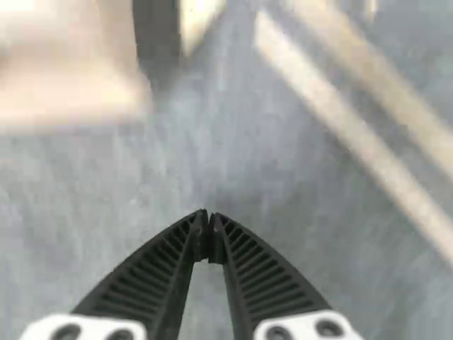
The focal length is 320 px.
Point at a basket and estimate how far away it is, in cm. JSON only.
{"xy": [67, 67], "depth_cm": 15.8}
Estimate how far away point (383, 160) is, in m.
0.151
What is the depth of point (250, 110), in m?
0.155
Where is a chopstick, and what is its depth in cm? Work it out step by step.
Pixel: (354, 127)
Edge pixels: (346, 147), (369, 126)
Span in pixels = √((369 - 346)² + (147 - 126)²) = 31 px
True span ≈ 1.4 cm
Depth = focal length · true span / span in pixels = 320 · 1.4 / 31 = 14.5 cm
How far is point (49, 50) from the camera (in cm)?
15.6
